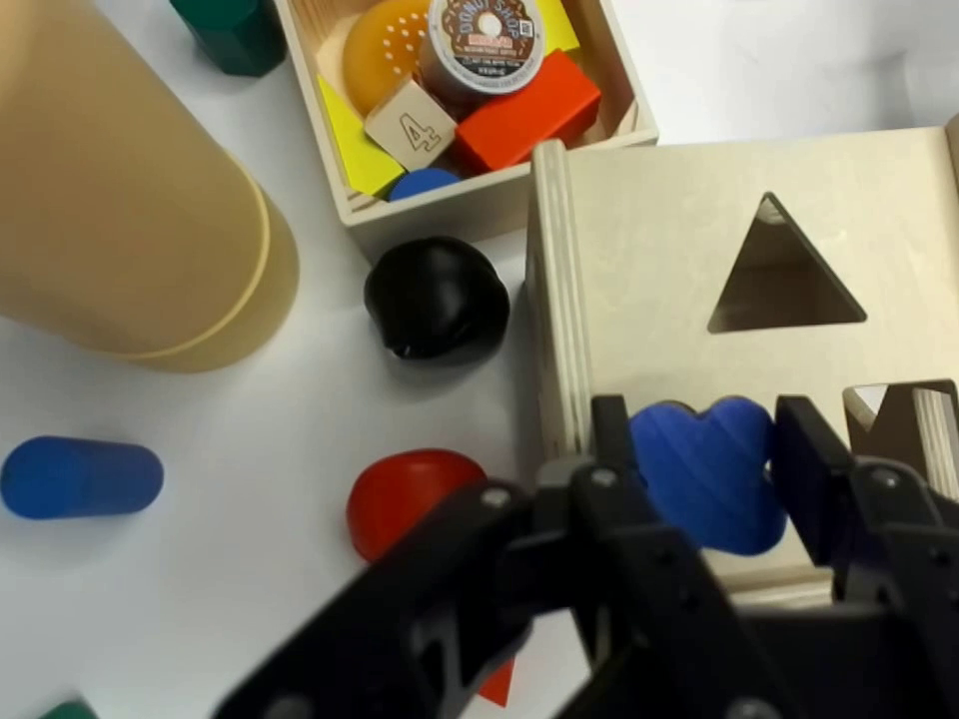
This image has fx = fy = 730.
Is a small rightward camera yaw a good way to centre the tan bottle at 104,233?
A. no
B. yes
A. no
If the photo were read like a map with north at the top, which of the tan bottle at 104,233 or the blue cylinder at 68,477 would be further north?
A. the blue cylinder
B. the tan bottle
B. the tan bottle
